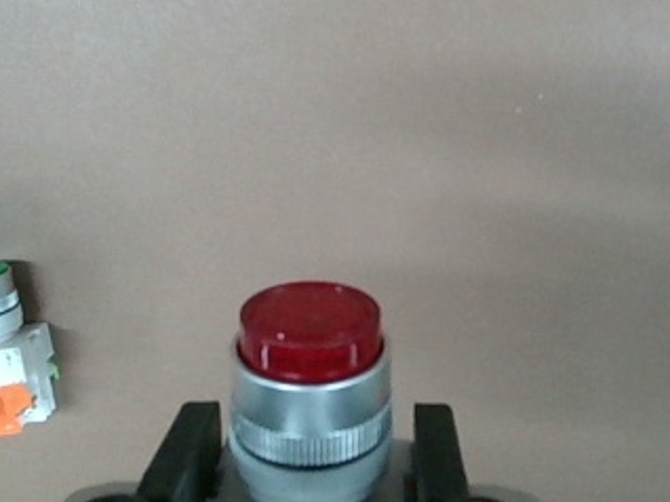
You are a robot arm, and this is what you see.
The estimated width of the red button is 2 cm.
